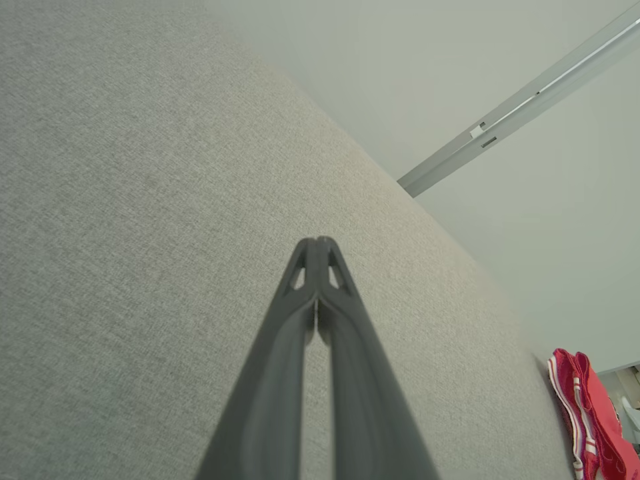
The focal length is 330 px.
estimated 3D distance, the garment at (586, 413) to the spot at pixel (118, 346) - 0.581 metres
estimated 3D distance, the spot at pixel (392, 78) to the spot at pixel (11, 370) - 0.753 metres
estimated 3D distance, the spot at pixel (504, 195) to the spot at pixel (573, 313) - 0.534 metres
estimated 3D distance, the spot at pixel (185, 309) to the spot at pixel (342, 32) - 0.672 metres
depth of the garment at (586, 413) - 0.450 metres
the spot at pixel (392, 78) camera range - 0.694 metres
depth reading for the spot at pixel (504, 195) - 0.836 metres
farther of the spot at pixel (185, 309) and the spot at pixel (342, 32) - The spot at pixel (342, 32)
